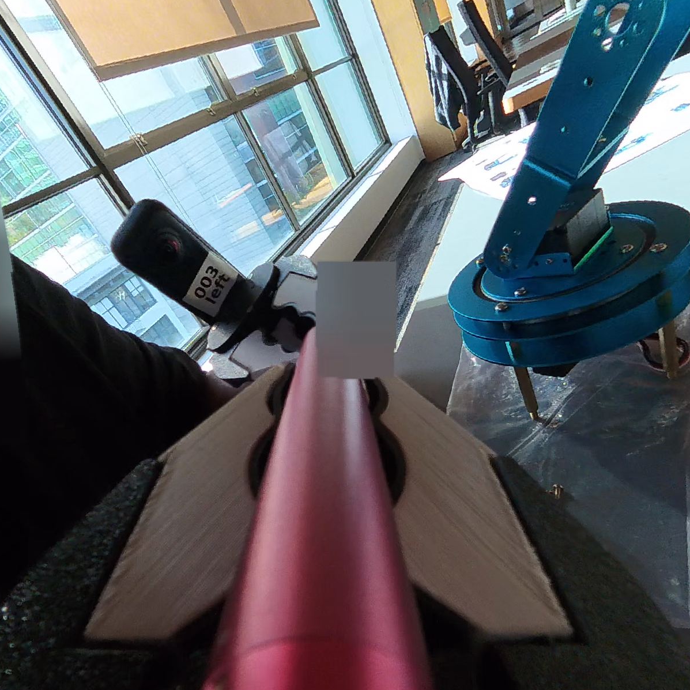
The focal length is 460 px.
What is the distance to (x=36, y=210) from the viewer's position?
6.244 ft

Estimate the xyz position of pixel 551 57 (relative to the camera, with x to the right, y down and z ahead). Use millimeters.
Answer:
(621, -841, 1578)

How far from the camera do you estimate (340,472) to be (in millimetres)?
69

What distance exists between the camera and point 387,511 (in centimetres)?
6.6

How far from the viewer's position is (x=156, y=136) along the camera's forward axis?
2.40 metres

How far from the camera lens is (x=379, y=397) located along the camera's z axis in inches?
4.79

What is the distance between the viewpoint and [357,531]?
0.06m

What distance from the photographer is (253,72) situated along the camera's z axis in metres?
3.29

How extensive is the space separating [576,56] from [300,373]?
0.16 m

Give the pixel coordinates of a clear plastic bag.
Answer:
(678, 488)

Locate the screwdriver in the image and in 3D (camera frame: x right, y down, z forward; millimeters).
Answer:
(319, 548), at (-3, 26, 54)

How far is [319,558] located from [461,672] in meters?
0.02

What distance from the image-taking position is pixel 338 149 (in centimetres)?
409.2

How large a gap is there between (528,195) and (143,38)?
2.44 m

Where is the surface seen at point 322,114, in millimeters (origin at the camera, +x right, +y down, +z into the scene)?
(-192, -1765, 4016)
